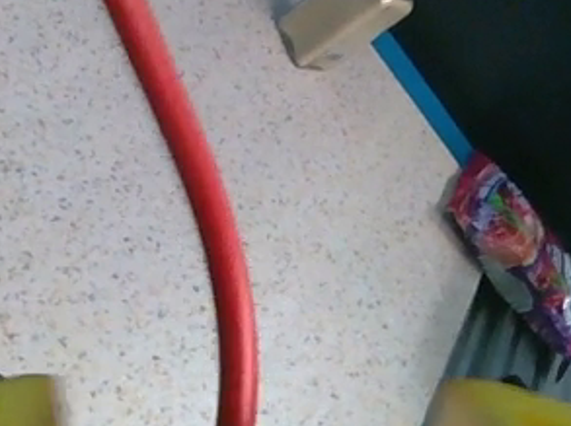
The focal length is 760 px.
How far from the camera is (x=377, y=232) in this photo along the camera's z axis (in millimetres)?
516

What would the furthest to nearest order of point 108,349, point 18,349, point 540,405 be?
point 108,349
point 18,349
point 540,405

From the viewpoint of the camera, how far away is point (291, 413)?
386 mm

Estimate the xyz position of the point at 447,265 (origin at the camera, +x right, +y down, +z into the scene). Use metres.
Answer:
(0.117, 0.037, 0.566)

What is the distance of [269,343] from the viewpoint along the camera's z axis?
0.397m

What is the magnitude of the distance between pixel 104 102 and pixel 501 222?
0.326 m

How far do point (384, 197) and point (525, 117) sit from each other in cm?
21.4

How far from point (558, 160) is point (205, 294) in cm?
42.9

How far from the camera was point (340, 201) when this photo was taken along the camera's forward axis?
50.1cm

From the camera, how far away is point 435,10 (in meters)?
0.675

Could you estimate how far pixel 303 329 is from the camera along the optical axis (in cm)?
42.1

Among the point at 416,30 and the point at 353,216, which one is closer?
the point at 353,216

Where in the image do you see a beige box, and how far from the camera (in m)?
[345, 12], 0.502 m

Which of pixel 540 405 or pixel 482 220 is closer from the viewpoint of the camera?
pixel 540 405

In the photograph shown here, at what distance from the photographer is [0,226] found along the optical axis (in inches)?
12.19

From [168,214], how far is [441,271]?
0.801 feet

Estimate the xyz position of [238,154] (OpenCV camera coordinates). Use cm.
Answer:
(-2.8, -3.5, 44.5)

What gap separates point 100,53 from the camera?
0.396 m
